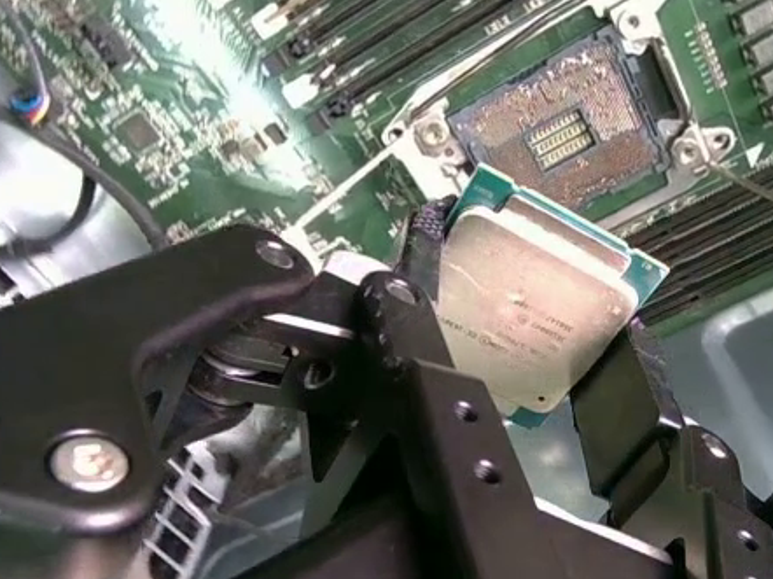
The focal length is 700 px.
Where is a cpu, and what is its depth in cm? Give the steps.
Position in the image: (536, 305)
Edge pixels: (441, 256), (602, 350)
Size in the image = sqrt((602 - 441)**2 + (350 - 256)**2) = 186 px
True size ~ 4.2 cm
Depth = focal length * true size / size in the image = 700 * 4.2 / 186 = 15.8 cm
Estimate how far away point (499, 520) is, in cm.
7.4
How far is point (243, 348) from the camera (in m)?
0.104
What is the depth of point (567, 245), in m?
0.147
